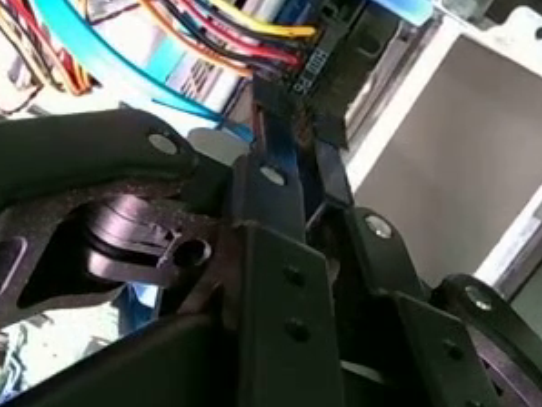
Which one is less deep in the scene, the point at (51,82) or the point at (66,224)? Should be the point at (66,224).
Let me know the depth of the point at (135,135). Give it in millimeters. Estimated at 108 mm.
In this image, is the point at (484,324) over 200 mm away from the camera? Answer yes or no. no
